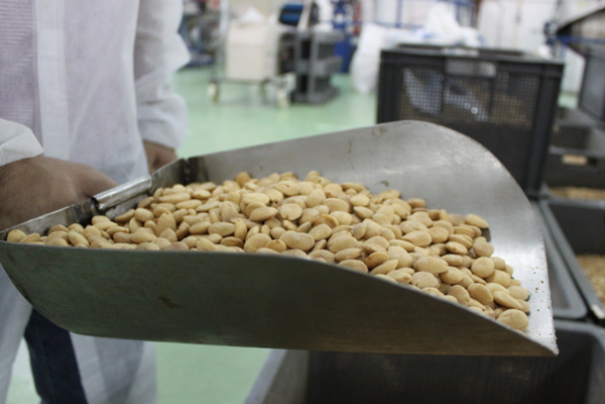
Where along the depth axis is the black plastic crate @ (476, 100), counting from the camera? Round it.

Estimated at 6 ft.

